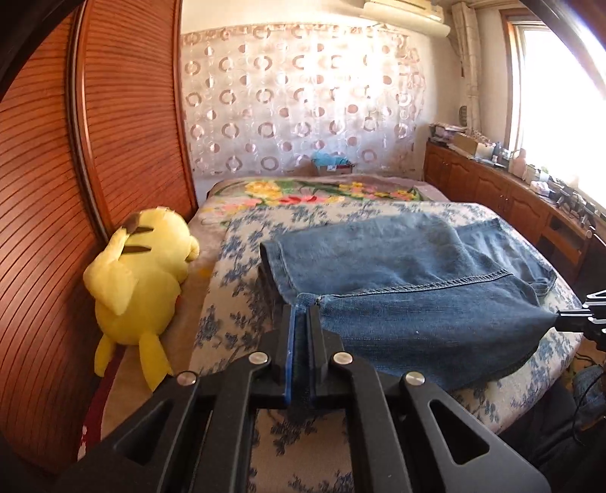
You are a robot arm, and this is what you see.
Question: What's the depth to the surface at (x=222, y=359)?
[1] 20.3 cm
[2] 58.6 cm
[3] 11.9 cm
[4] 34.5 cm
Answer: 1

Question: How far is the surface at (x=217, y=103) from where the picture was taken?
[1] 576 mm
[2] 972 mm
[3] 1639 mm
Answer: 3

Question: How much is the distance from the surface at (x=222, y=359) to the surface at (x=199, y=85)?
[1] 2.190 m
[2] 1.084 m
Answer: 1

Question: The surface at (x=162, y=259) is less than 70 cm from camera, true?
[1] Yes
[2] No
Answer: 1

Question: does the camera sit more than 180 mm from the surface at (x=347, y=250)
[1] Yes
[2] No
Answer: 1

